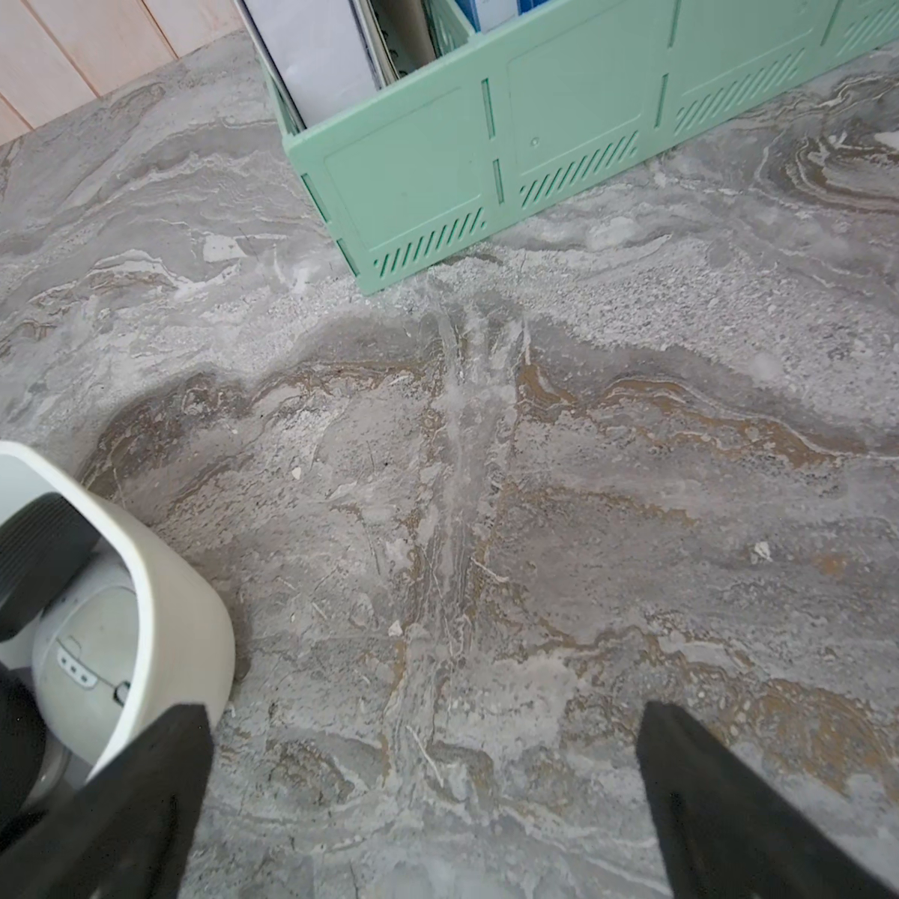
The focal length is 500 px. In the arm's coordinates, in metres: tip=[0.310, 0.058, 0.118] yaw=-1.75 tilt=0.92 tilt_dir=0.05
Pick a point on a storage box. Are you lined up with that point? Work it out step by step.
Storage box: pixel (544, 104)
Where the gripper would land if lowered straight down: (510, 707)
Gap right in the image ≈ 0.035 m
Gap up in the image ≈ 0.220 m
Image right, in the arm's axes = (cos(yaw), sin(yaw)) = (cos(-1.75), sin(-1.75)) = (-0.178, -0.984)
Image up, in the arm's axes = (-sin(yaw), cos(yaw)) = (0.984, -0.178)
Move = gap right * image right + gap up * image up = 0.035 * (-0.178, -0.984) + 0.220 * (0.984, -0.178) = (0.210, -0.074) m
Goal = tip + move = (0.310, 0.058) + (0.210, -0.074) = (0.520, -0.016) m
Length of the move = sqrt(0.210^2 + (-0.074)^2) = 0.223 m
Lined up (within 0.02 m)? 0.223 >= 0.02, so no
